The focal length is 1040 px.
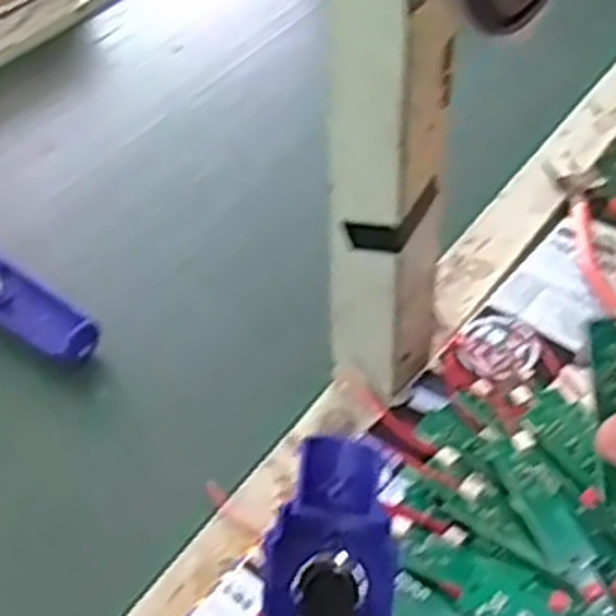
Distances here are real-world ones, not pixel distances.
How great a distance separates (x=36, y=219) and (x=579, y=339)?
1.170 ft

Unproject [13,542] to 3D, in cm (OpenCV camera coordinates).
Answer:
(-15.1, 12.0, 55.4)

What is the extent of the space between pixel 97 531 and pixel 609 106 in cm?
45.7

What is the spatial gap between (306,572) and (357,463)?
3.9 cm

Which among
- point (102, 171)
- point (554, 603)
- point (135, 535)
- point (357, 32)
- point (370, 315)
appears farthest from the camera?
point (102, 171)

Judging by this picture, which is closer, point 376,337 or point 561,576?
point 561,576

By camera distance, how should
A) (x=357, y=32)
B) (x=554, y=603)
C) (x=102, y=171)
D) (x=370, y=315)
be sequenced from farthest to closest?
1. (x=102, y=171)
2. (x=370, y=315)
3. (x=554, y=603)
4. (x=357, y=32)

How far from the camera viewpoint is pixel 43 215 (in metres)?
0.685

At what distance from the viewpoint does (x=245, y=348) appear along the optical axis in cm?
61.2

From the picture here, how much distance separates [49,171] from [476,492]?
1.371 feet

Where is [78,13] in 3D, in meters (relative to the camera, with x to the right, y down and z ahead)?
(-0.193, -0.248, 0.863)

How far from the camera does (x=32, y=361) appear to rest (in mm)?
591

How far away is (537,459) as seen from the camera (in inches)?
19.00

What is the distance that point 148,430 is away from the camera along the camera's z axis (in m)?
0.590

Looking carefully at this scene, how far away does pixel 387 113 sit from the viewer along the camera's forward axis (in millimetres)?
418

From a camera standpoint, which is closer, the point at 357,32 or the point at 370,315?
the point at 357,32

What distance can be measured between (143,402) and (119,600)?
0.346 ft

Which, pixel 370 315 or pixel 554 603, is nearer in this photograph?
pixel 554 603

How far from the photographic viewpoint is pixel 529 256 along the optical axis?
0.627m

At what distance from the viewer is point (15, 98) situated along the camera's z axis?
820mm

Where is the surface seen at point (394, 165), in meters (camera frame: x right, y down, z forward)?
(0.037, -0.061, 0.434)

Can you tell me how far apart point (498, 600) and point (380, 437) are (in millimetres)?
98

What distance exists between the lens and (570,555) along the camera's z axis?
45.3 centimetres
